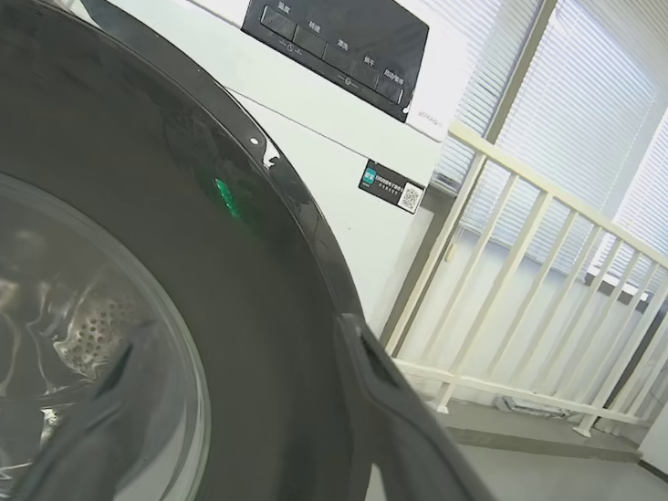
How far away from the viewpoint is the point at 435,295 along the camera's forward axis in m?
1.528

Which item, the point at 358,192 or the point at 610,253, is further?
the point at 610,253

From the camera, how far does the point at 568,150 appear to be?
5.283 ft

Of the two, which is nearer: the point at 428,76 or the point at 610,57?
the point at 428,76

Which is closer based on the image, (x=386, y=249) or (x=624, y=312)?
(x=386, y=249)

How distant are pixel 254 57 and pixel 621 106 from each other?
1.753 m

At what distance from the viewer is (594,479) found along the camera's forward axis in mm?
1832

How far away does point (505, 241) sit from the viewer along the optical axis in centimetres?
159.4

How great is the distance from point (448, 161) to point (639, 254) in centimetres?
104.2

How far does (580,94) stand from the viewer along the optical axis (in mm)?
1554

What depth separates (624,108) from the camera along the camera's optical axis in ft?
5.458

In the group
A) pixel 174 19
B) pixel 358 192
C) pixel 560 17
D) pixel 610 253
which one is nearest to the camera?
pixel 174 19

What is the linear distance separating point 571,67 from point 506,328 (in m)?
0.885

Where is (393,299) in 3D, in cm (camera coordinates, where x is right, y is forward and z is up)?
(18.7, 148.2, -16.0)

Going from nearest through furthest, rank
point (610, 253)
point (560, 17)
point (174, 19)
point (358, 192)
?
point (174, 19) < point (358, 192) < point (560, 17) < point (610, 253)

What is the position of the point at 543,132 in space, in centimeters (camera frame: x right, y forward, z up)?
(66.2, 153.3, 37.7)

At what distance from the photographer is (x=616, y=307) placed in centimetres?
198.1

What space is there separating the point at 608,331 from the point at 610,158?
73.5cm

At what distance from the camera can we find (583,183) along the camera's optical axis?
5.589 ft

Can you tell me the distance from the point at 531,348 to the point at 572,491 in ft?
1.624

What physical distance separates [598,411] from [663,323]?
1.613 ft

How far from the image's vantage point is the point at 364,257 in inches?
14.58

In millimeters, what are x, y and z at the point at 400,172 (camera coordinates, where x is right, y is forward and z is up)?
(50, 360, 61)
